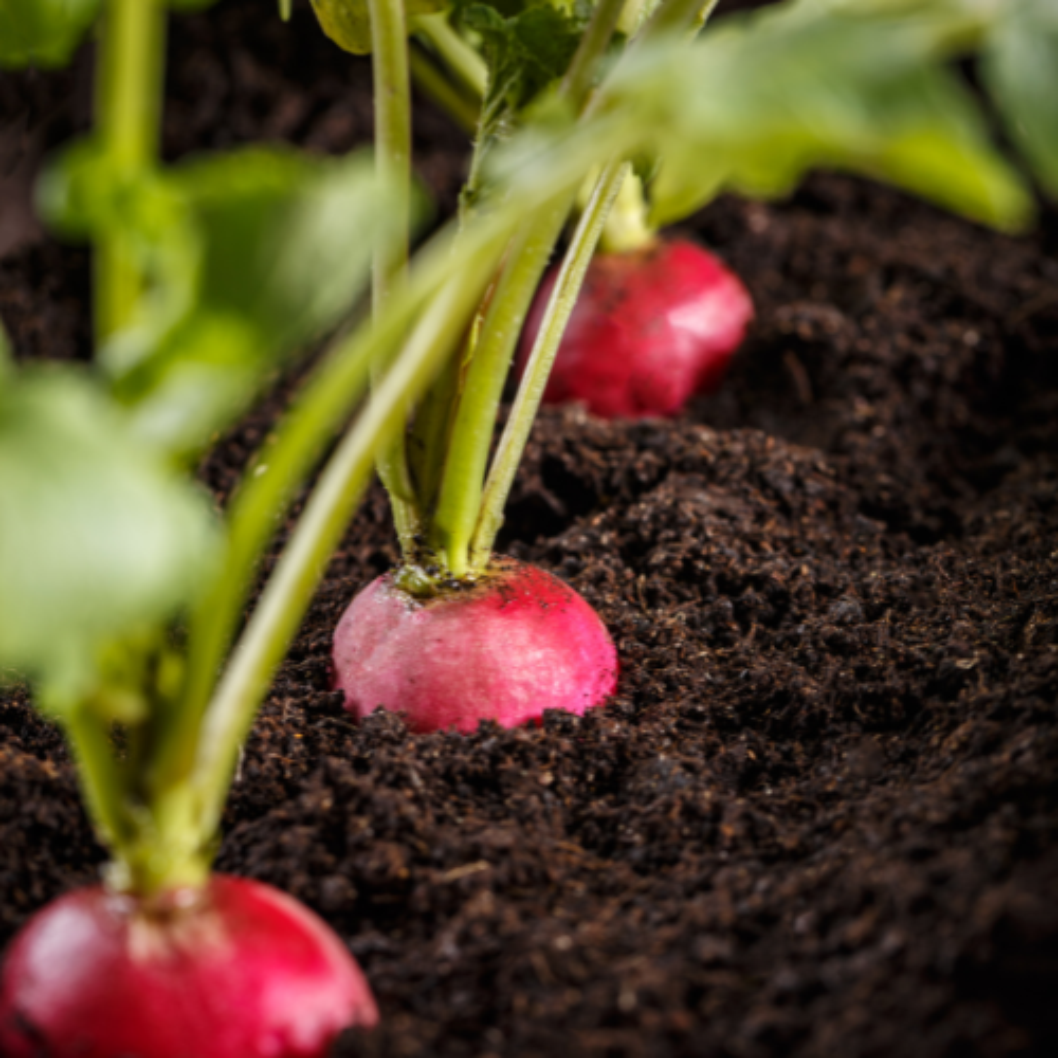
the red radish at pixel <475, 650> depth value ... 207 mm
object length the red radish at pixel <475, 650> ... 32 mm
